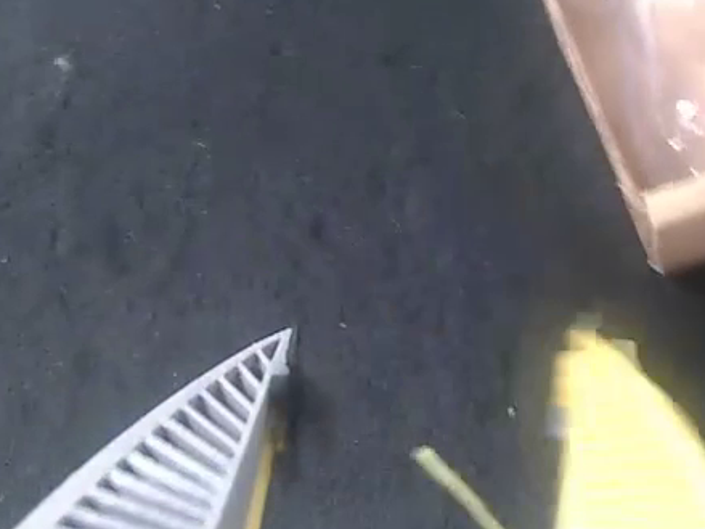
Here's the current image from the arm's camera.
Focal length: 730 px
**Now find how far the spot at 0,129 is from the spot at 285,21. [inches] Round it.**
6

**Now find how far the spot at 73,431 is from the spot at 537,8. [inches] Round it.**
9

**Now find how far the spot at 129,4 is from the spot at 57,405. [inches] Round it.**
7

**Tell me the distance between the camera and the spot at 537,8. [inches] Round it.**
9

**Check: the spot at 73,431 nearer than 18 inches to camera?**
yes

